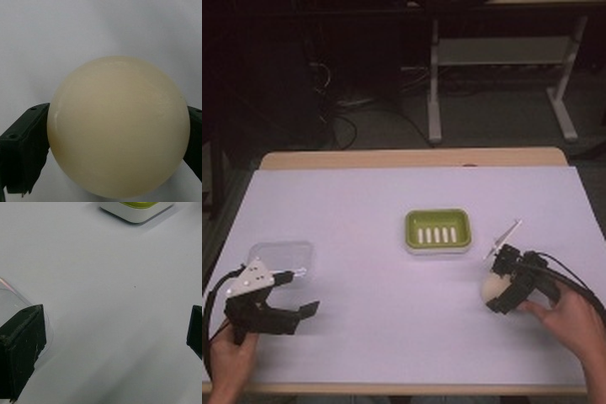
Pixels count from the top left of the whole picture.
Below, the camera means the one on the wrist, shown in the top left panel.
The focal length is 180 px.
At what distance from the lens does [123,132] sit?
0.07m

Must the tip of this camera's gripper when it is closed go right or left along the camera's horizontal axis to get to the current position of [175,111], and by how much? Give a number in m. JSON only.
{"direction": "right", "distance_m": 0.026}

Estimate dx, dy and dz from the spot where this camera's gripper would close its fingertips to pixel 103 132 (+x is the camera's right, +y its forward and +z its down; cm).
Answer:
(-0.4, -3.7, 0.7)

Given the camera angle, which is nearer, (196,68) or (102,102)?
(102,102)

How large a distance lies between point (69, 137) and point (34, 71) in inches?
2.19

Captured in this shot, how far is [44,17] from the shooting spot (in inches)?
4.39

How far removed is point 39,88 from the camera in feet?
0.37

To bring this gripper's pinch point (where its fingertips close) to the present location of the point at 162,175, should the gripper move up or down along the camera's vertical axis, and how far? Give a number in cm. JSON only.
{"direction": "down", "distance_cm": 2.5}

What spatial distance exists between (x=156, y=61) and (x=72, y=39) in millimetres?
53

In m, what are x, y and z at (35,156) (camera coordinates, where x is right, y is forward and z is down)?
(-0.027, 0.074, 0.023)

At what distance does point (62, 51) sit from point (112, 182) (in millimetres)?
79

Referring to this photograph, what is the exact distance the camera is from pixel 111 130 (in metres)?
0.07

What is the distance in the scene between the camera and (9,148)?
0.206 ft

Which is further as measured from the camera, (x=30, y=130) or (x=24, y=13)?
(x=24, y=13)

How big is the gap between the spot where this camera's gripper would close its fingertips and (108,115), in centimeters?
3.8

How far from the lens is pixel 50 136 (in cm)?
8.1

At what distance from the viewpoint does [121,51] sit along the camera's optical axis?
111 mm

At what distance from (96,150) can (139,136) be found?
0.02 meters

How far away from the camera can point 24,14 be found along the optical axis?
0.11 m

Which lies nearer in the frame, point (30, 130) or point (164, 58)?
point (30, 130)

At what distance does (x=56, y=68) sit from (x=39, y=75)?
0.039 ft

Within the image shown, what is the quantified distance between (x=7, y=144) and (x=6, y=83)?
0.06 meters

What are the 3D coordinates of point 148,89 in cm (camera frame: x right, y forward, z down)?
(2.0, 7.7, -0.5)

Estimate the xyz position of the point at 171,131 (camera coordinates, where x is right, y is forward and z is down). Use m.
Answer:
(0.029, 0.077, 0.013)

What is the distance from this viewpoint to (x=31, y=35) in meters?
0.11
